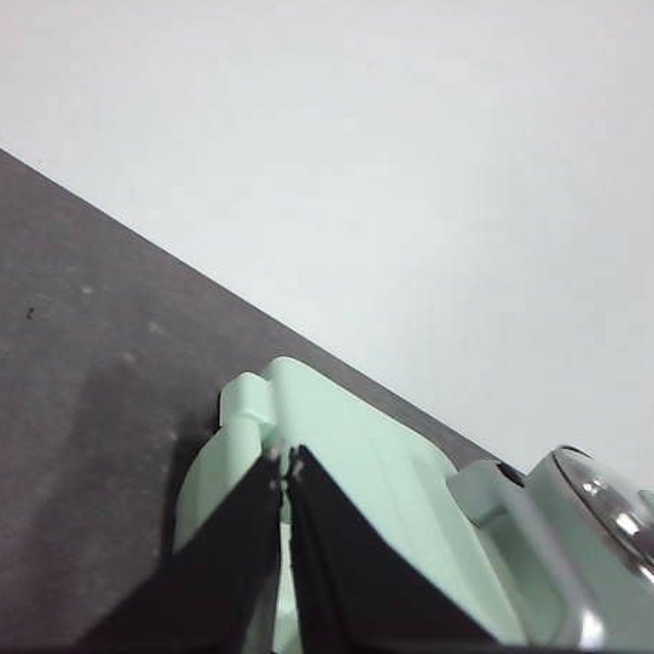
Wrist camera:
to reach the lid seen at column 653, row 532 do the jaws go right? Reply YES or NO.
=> YES.
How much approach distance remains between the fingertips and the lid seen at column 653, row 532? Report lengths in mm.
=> 231 mm.
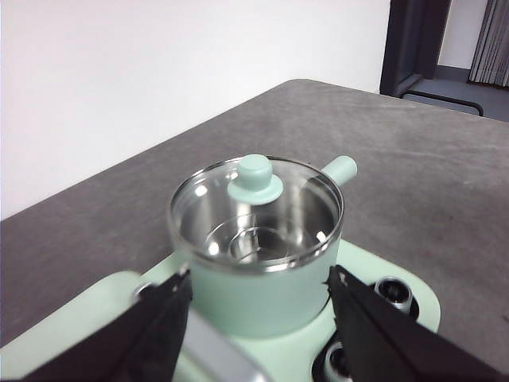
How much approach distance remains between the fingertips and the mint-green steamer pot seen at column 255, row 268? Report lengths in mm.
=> 127 mm.
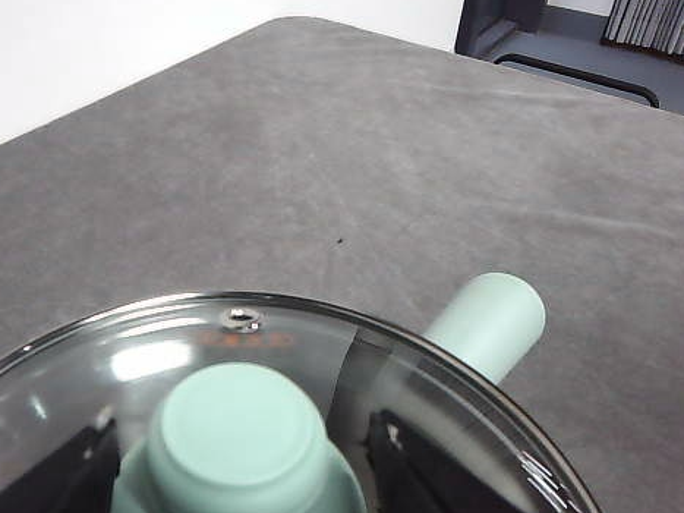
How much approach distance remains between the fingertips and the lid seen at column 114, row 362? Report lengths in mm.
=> 60 mm.
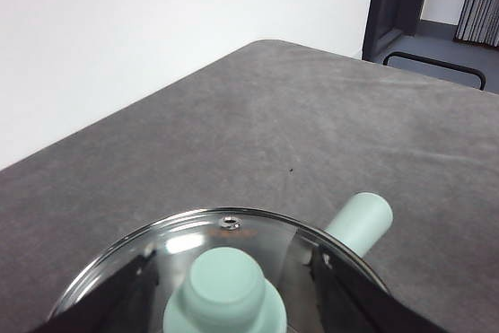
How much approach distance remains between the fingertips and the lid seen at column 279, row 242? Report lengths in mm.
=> 96 mm.
